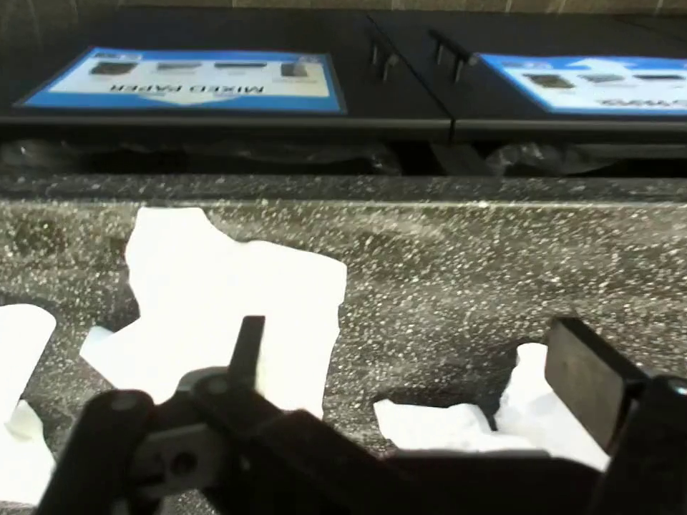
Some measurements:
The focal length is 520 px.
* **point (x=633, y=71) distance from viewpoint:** 64.8 centimetres
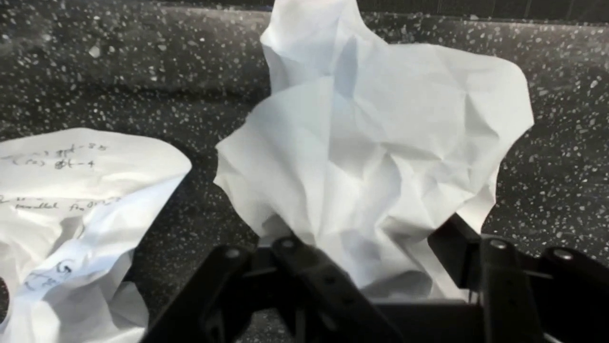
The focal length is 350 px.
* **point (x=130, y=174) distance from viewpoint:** 18.1 centimetres
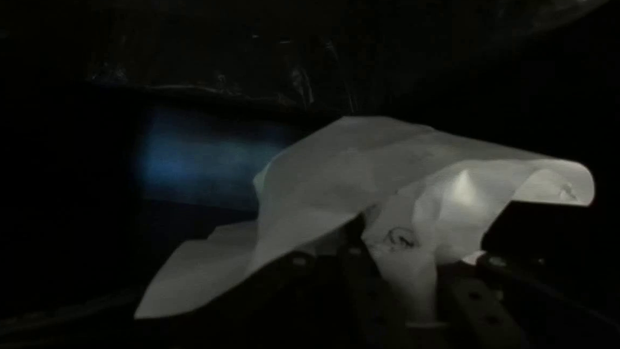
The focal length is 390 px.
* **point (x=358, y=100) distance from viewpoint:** 46.5 centimetres
